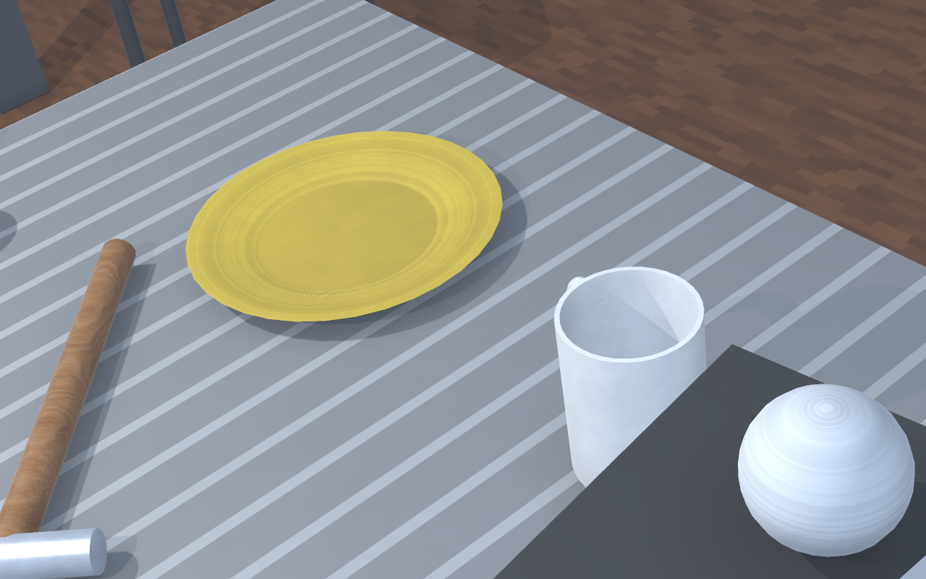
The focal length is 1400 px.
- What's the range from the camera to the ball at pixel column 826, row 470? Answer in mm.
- approx. 436 mm
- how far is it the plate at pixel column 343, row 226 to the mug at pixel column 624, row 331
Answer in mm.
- approx. 298 mm
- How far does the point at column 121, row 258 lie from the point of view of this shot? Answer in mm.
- approx. 1009 mm
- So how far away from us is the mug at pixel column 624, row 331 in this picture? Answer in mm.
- approx. 807 mm
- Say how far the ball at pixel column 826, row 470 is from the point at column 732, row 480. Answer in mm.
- approx. 71 mm
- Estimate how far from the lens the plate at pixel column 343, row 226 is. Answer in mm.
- approx. 1033 mm
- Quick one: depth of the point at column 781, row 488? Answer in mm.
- approx. 443 mm
